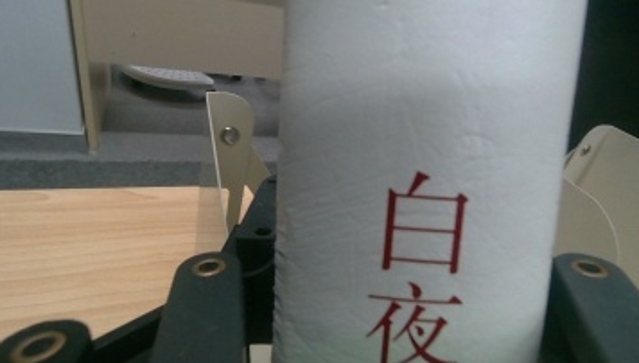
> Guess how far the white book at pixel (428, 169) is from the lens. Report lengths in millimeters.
That's 57 mm.
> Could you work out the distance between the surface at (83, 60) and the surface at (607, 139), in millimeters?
1299 mm
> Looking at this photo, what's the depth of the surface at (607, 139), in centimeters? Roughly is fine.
30 cm, roughly.
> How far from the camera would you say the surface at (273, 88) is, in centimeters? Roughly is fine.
Depth: 207 cm.
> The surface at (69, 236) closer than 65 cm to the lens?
yes
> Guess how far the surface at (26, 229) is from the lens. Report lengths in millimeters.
It's 302 mm away.
